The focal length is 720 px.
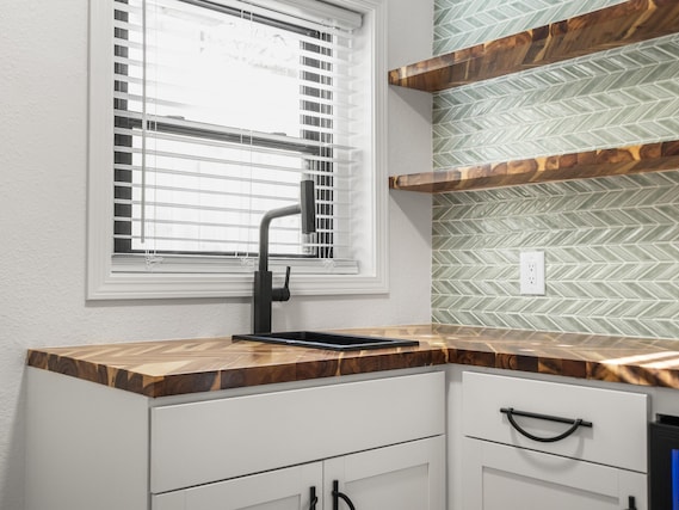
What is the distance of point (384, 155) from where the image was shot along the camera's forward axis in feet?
8.34

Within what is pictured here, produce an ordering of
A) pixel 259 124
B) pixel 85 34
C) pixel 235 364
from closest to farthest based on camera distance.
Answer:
pixel 235 364
pixel 85 34
pixel 259 124

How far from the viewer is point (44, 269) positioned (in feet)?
5.91

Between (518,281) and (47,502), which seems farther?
(518,281)

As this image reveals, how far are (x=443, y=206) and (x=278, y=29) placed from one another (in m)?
0.86

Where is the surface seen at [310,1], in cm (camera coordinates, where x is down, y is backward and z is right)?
(-85, -240, -10)

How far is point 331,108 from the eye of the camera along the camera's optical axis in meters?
2.55

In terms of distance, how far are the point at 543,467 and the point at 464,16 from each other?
1.68 meters

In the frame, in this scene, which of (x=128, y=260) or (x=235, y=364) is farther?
(x=128, y=260)

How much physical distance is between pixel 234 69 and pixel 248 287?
2.23 feet

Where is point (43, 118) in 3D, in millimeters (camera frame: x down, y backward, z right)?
(-341, -1810, -741)

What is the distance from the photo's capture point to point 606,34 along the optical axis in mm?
2017

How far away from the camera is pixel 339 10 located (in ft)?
8.17

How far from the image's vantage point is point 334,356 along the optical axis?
165cm

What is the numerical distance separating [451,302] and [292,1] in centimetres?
119

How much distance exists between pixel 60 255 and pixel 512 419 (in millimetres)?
1194

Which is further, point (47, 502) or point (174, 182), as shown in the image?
point (174, 182)

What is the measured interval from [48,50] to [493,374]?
4.53 ft

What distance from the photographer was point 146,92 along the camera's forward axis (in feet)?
6.69

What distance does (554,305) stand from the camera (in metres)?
2.31

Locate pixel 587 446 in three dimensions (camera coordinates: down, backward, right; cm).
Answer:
(42, -157, 55)

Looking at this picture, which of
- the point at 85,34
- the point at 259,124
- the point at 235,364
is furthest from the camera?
the point at 259,124

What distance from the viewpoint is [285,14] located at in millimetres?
2359
